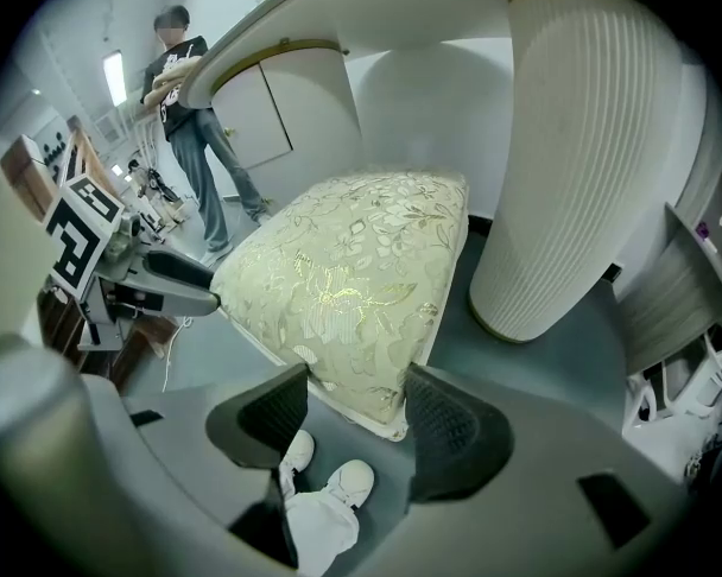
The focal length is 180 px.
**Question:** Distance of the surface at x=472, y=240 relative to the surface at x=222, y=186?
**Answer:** ~3.002 m

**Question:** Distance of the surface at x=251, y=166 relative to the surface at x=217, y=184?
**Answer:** ~2.635 m

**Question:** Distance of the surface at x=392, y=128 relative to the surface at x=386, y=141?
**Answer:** ~0.065 m

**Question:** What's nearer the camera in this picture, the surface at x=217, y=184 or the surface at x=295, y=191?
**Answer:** the surface at x=295, y=191

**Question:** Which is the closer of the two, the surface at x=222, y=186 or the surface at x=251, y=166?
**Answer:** the surface at x=251, y=166

